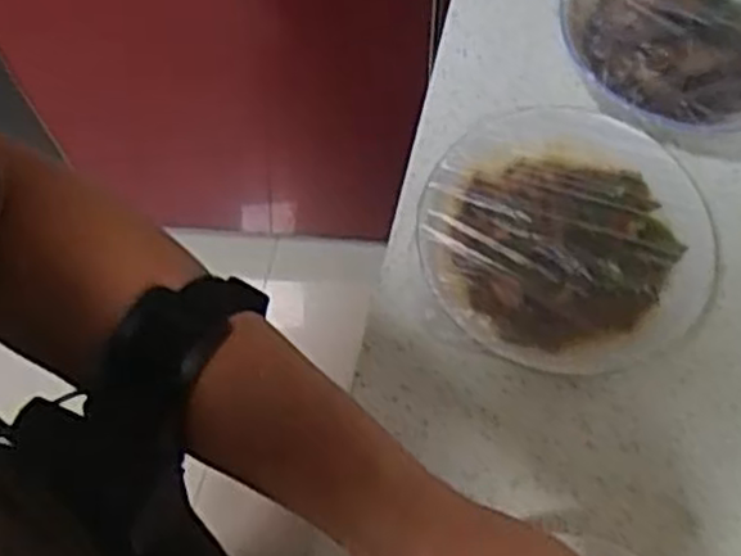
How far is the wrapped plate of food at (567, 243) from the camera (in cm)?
57.5
